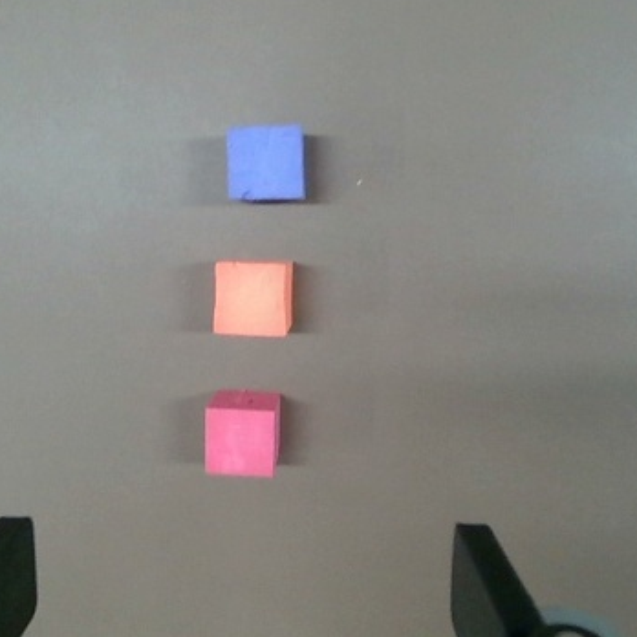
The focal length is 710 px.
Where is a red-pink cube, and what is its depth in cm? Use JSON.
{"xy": [244, 436], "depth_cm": 61.4}
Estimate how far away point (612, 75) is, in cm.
61.4
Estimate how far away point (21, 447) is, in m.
0.689
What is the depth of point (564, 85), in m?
0.617
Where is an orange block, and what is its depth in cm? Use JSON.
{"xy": [251, 299], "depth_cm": 60.0}
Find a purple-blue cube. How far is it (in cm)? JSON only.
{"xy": [262, 161], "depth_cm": 58.5}
